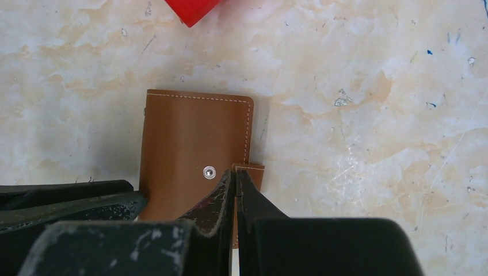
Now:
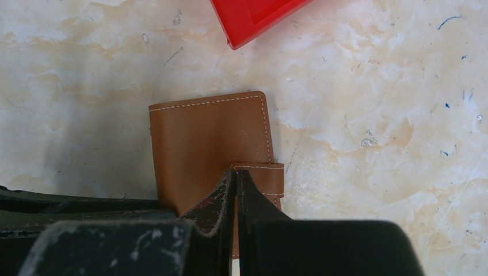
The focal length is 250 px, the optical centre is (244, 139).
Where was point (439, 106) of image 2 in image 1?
[419, 53]
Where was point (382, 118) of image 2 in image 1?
[355, 75]
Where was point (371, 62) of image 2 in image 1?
[337, 19]
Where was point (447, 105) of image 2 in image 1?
[429, 52]
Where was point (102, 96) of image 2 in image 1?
[95, 88]
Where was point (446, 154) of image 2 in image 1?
[433, 105]
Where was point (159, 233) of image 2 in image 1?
on the gripper
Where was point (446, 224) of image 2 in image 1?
[441, 181]
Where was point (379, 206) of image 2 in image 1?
[361, 166]
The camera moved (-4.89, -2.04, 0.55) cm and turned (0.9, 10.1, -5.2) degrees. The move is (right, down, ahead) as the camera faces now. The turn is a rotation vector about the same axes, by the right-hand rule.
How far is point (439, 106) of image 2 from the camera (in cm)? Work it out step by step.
In image 1: (419, 53)
Lens distortion: small
With the camera's turn undone = (419, 53) rotated by (-0.9, -10.1, 5.2) degrees = (365, 78)
Shift in x = 365 − 439 = -74 px
Pixels from centre = 365 − 244 = 121 px
Depth = (focal length × move right − pixels from centre × move ahead) / shift = (250 × (-4.89) − 121 × 0.55) / (-74) = (-1222.5 − 66.55) / (-74) = -1289.05 / (-74) = 17.4 cm
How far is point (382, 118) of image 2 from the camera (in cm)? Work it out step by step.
In image 1: (355, 75)
Lens distortion: small
With the camera's turn undone = (355, 75) rotated by (-0.9, -10.1, 5.2) degrees = (310, 91)
Shift in x = 310 − 382 = -72 px
Pixels from centre = 310 − 244 = 66 px
Depth = (focal length × move right − pixels from centre × move ahead) / shift = (250 × (-4.89) − 66 × 0.55) / (-72) = (-1222.5 − 36.3) / (-72) = -1258.8 / (-72) = 17.5 cm
